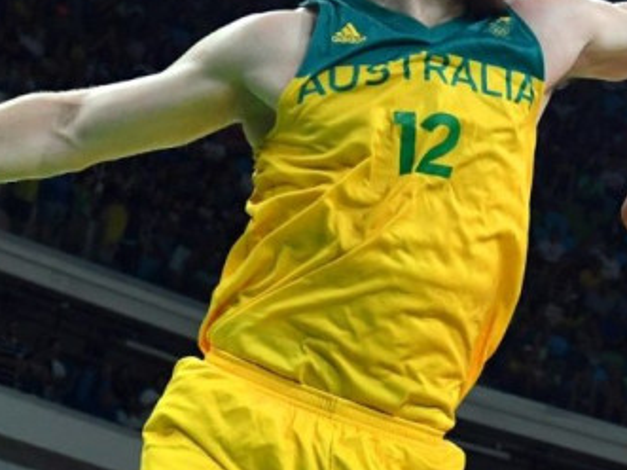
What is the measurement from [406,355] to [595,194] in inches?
829

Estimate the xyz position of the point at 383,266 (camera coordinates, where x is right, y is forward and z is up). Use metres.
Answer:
(0.15, 4.20, -0.06)

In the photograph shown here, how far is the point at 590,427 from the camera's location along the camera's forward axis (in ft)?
73.5

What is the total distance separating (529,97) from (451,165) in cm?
29

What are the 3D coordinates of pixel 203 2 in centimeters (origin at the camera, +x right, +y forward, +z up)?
(-140, 2570, 295)

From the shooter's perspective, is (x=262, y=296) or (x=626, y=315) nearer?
(x=262, y=296)

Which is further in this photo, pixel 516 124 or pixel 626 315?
pixel 626 315

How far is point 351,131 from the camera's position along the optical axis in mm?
4280

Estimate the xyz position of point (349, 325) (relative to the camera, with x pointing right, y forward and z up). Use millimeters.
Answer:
(75, 4212, -186)

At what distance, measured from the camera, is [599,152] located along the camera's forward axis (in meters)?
25.6

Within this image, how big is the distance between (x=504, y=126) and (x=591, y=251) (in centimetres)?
2024

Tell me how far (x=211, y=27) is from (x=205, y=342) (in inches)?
847

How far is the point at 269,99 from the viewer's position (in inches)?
173

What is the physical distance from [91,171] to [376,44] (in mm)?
18427

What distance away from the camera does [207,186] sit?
23.1 m

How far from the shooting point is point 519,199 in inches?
173

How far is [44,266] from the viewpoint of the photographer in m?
21.9

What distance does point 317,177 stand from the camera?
4303 millimetres

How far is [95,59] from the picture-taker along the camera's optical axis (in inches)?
950

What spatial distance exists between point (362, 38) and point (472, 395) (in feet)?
59.2

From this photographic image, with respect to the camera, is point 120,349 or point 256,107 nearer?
point 256,107
